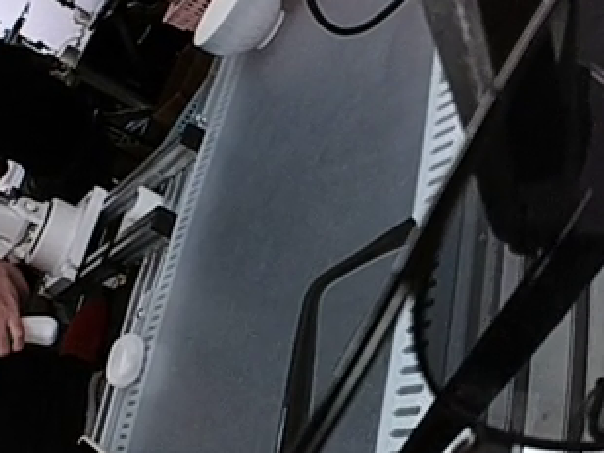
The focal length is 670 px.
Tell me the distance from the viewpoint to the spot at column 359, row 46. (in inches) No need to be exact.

The camera's distance to the spot at column 359, row 46 comes out to 21 inches.

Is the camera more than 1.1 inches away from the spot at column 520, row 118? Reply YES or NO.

YES

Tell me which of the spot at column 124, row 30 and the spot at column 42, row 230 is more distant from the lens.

Comparing the spot at column 42, row 230 and the spot at column 124, row 30, the more distant object is the spot at column 124, row 30.

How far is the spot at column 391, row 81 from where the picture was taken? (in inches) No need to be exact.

The spot at column 391, row 81 lies at roughly 18 inches from the camera.

